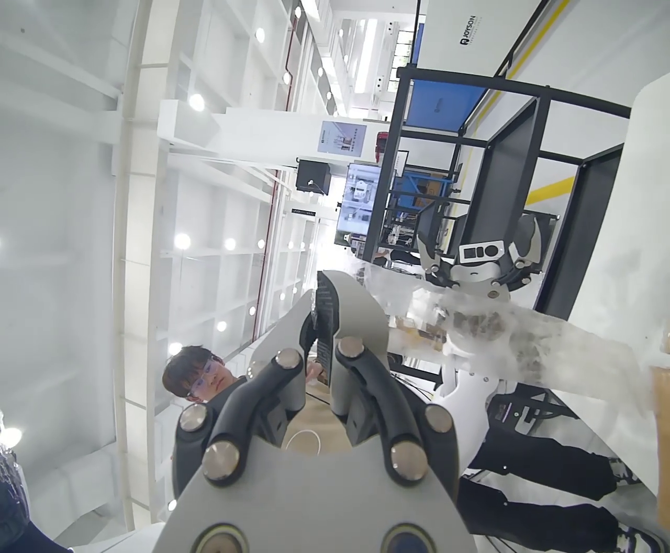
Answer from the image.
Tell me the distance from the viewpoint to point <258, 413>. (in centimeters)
6.8 centimeters
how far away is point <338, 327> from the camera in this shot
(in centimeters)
9.7 centimeters
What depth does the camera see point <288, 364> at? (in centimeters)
8.0 centimeters
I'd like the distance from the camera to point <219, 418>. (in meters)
0.065 meters
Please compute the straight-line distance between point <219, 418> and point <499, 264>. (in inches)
13.4 inches
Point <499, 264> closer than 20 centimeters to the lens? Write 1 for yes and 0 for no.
0
